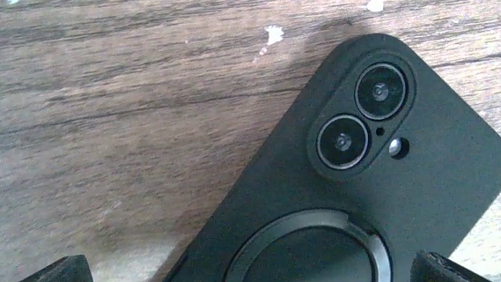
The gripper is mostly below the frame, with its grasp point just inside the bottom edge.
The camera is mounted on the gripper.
The off-center distance of the black cased phone at 342,226 from the gripper centerline is 0.03 metres right.
